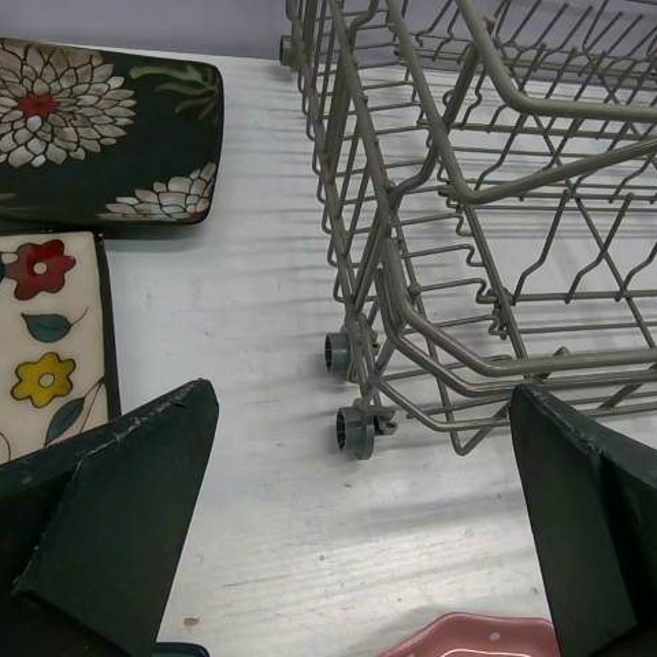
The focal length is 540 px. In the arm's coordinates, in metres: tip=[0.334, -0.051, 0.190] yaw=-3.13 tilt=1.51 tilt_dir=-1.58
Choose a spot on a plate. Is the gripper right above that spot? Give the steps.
Plate: at (32, 320)
Spot straight below the gripper: (299, 552)
Error right in the image ≈ -0.175 m
Error up in the image ≈ 0.121 m
Image right, in the arm's axes = (cos(yaw), sin(yaw)) = (cos(-3.13), sin(-3.13)) = (-1.000, -0.012)
Image up, in the arm's axes = (-sin(yaw), cos(yaw)) = (0.012, -1.000)
Move = error right · image right + error up · image up = -0.175 · (-1.000, -0.012) + 0.121 · (0.012, -1.000) = (0.176, -0.119) m
Goal = tip + move = (0.334, -0.051) + (0.176, -0.119) = (0.510, -0.170) m
Distance to move = √(0.176² + (-0.119)²) = 0.212 m
Lined up (within 0.02 m)? 0.212 ≥ 0.02, so no
